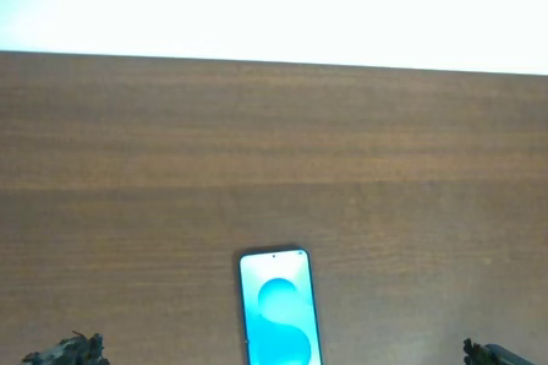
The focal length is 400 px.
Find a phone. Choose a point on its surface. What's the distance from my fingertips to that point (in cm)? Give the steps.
Where the fingertips would meet: at (289, 362), depth ≈ 9.5 cm
Phone: at (277, 288), depth ≈ 41.3 cm
Ahead = object depth − fingertip depth = 41.3 − 9.5 = 31.8 cm
Right of the fingertips ≈ -1.6 cm
Down from the fingertips ≈ 3.6 cm
Straight-line distance = √(ahead² + right² + down²) = √(31.8² + (-1.6)² + 3.6²) = 32.0 cm
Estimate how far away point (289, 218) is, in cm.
43.9
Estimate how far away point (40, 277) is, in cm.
37.8
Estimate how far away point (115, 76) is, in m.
0.427
